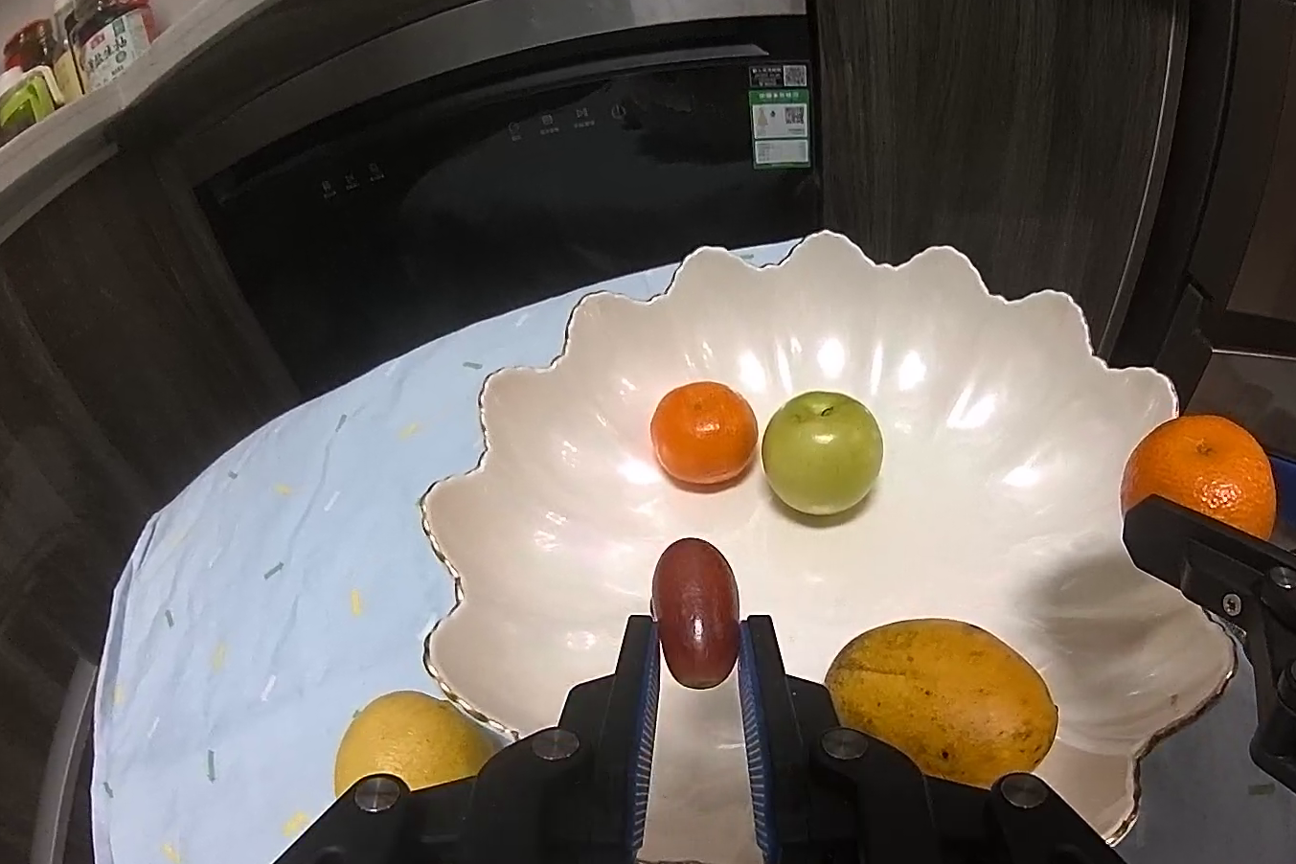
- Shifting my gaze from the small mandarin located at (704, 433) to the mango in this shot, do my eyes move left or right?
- right
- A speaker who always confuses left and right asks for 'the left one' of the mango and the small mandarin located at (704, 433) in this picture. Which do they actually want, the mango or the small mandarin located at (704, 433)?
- the mango
